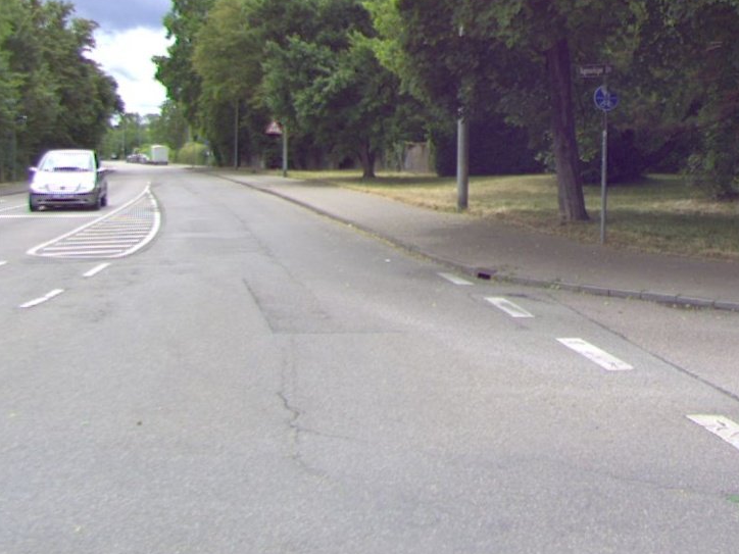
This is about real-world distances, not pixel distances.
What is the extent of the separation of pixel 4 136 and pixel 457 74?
128 feet

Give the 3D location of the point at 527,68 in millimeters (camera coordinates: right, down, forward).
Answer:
(3002, -3789, 18802)

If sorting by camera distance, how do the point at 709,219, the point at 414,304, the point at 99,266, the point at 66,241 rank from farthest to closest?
the point at 709,219, the point at 66,241, the point at 99,266, the point at 414,304

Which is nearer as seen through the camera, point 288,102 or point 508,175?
point 508,175

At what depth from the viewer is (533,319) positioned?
1024 centimetres

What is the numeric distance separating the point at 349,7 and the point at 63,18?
28136 millimetres

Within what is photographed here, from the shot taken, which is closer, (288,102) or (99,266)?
(99,266)

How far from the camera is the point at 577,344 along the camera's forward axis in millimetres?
8679

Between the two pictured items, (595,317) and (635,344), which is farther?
(595,317)

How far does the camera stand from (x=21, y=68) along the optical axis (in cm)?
5259

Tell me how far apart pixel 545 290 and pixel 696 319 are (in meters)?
2.89

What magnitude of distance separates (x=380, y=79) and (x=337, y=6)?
403 centimetres

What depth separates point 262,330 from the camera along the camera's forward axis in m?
9.45

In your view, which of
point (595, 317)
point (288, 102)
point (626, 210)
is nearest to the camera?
point (595, 317)

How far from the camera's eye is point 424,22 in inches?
759

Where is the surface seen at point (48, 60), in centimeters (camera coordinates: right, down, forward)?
(-1890, -1259, 6332)

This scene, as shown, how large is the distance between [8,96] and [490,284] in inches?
1484

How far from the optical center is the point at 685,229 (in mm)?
17196

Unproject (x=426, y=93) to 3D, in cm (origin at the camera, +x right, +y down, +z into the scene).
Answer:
(120, -368, 2101)

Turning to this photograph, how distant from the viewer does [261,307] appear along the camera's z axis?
35.6 feet

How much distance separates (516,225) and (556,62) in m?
3.40

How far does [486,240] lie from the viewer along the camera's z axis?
1812 cm

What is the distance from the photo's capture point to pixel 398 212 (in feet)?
83.7
